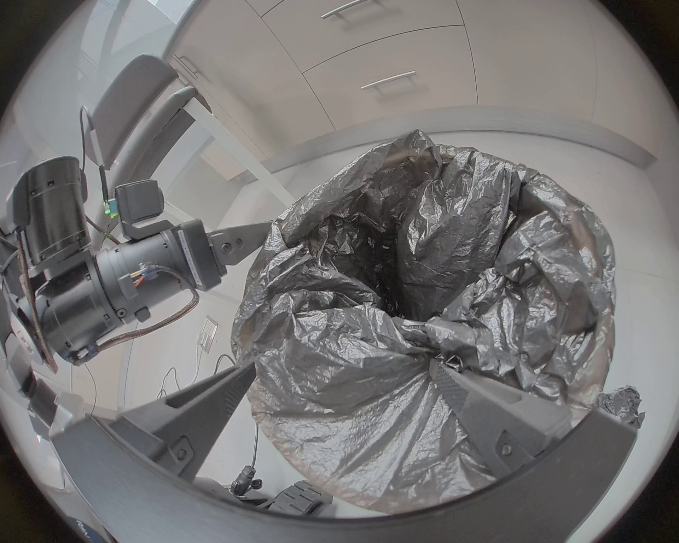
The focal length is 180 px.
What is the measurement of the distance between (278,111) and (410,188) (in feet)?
2.25

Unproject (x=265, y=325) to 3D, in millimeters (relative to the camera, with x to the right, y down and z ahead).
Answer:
(-45, 33, 107)

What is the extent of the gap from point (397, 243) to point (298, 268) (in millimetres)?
96

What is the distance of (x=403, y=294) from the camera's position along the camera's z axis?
18.2 centimetres

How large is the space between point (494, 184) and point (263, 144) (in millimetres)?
871

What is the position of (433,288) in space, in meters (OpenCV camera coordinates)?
(0.085, 0.014, 0.151)

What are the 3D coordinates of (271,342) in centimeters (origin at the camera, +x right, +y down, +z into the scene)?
(-4.2, 4.4, 10.7)

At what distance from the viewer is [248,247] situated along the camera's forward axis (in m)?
0.14

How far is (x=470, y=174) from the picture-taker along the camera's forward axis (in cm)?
10.3

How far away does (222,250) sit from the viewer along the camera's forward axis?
0.12 meters

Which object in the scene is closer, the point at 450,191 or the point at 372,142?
the point at 450,191

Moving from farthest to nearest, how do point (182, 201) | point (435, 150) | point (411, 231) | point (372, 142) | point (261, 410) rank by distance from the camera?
point (182, 201), point (372, 142), point (411, 231), point (435, 150), point (261, 410)

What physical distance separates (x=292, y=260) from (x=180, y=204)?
42.55 inches

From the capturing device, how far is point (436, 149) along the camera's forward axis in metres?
0.11

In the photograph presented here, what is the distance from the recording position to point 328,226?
5.99 inches

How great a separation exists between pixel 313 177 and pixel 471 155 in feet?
2.22

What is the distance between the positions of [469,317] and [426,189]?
10.3 centimetres

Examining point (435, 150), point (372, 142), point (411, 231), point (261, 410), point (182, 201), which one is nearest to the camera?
point (261, 410)

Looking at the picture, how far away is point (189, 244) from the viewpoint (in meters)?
0.10

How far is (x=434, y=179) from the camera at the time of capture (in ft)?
0.40

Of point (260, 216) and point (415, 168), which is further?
point (260, 216)

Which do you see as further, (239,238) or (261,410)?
(239,238)

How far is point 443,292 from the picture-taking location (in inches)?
5.75
